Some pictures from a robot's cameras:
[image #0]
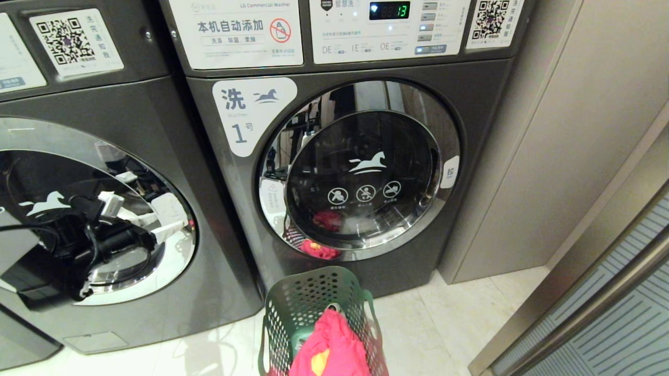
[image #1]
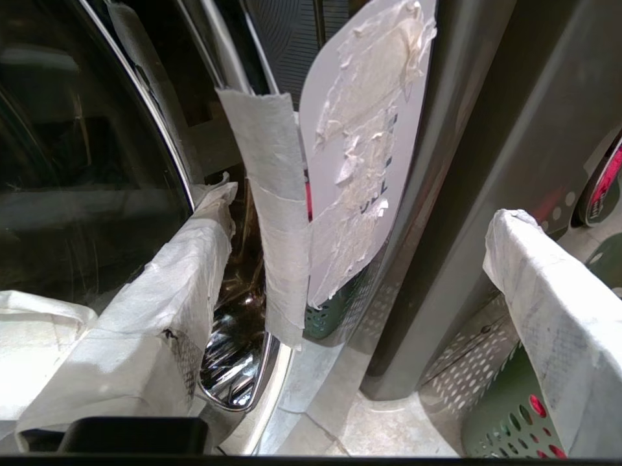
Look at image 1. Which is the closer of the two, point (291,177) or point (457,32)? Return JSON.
{"value": "point (291,177)"}
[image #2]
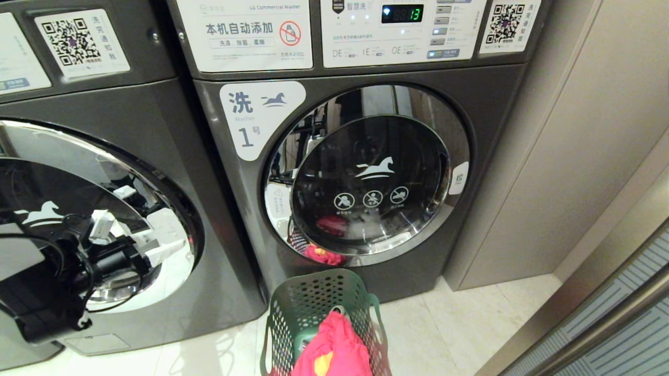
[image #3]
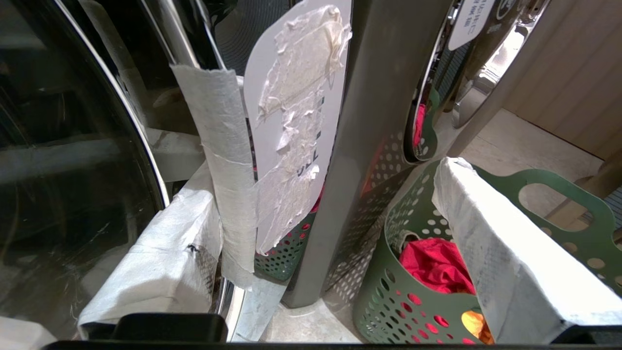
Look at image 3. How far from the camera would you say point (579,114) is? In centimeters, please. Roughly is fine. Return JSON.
{"value_cm": 74}
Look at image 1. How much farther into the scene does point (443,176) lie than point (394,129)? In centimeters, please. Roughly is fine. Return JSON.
{"value_cm": 12}
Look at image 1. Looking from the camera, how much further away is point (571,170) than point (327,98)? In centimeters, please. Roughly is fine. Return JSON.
{"value_cm": 19}
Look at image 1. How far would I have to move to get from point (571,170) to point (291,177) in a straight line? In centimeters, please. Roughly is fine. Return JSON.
{"value_cm": 27}
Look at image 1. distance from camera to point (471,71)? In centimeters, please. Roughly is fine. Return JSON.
{"value_cm": 19}
